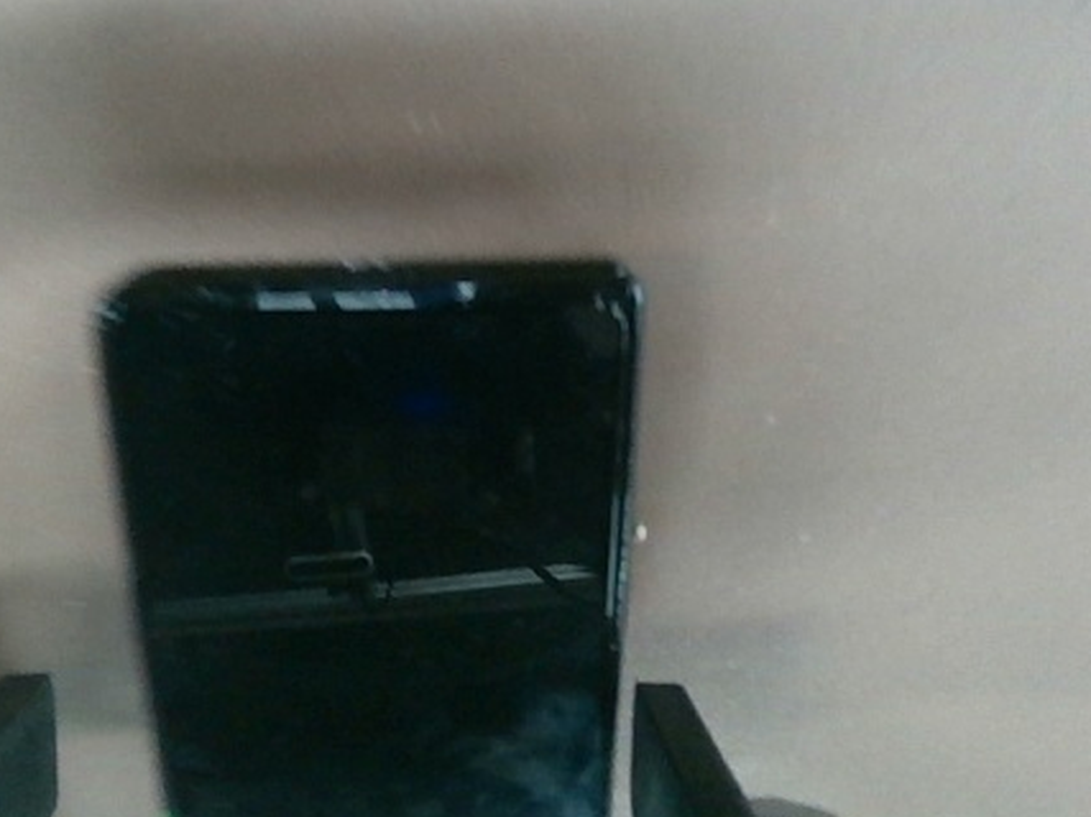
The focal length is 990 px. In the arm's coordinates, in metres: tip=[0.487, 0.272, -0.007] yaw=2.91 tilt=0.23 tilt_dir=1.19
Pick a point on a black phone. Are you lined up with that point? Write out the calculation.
Black phone: at (376, 596)
Going straight down, the gripper lands at: (355, 705)
Offset right in the image ≈ 0.006 m
Offset up in the image ≈ 0.033 m
Image right, in the arm's axes = (cos(yaw), sin(yaw)) = (cos(2.91), sin(2.91)) = (-0.973, 0.230)
Image up, in the arm's axes = (-sin(yaw), cos(yaw)) = (-0.230, -0.973)
Move = offset right × image right + offset up × image up = 0.006 × (-0.973, 0.230) + 0.033 × (-0.230, -0.973) = (-0.013, -0.031) m
New position = tip + move = (0.487, 0.272) + (-0.013, -0.031) = (0.474, 0.241) m
Distance to move = √((-0.013)² + (-0.031)²) = 0.034 m
Lined up (within 0.02 m)? 0.034 ≥ 0.02, so no
